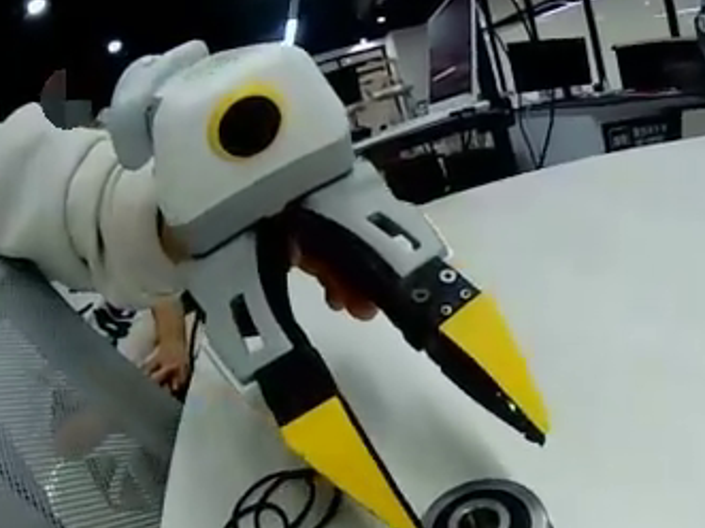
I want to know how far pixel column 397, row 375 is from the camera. about 24.4 centimeters
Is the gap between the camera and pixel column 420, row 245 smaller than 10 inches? yes
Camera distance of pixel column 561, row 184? about 52.8 centimeters
